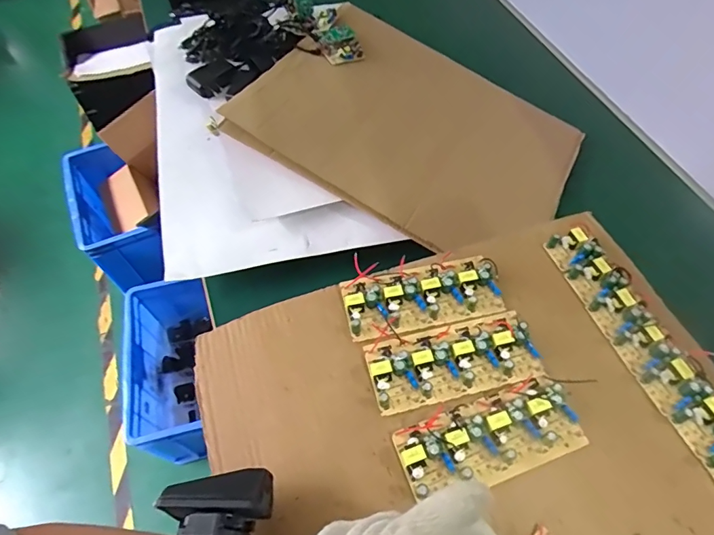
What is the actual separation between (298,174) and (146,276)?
89.5 cm

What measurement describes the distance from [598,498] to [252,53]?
783 mm

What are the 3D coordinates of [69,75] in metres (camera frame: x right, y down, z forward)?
(-1.020, -0.680, 1.628)

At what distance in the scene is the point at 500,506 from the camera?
0.327 m

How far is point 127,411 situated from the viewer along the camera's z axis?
1.019 meters

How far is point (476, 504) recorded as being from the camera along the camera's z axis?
0.249 m

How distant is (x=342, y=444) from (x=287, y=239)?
0.350 m

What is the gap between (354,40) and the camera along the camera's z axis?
76.9 cm

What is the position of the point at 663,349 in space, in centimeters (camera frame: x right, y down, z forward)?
(25.2, 6.7, 37.7)

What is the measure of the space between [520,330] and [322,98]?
48.1 centimetres

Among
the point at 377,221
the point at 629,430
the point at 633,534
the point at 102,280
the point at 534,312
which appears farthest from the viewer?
the point at 102,280

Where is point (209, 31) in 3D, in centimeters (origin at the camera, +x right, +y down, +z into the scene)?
(-24.6, -39.3, 76.3)

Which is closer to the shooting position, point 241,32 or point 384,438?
point 384,438

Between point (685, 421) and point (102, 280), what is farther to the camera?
point (102, 280)

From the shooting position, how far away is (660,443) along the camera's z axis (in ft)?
1.137

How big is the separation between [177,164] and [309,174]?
0.713ft

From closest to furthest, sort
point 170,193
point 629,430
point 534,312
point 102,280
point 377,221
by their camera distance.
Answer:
point 629,430, point 534,312, point 377,221, point 170,193, point 102,280

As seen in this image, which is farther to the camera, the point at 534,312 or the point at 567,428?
the point at 534,312

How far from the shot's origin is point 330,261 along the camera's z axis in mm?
661

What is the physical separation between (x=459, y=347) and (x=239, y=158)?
17.17 inches

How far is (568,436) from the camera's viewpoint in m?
0.351

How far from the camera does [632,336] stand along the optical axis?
390 millimetres

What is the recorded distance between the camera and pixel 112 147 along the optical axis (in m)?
1.428
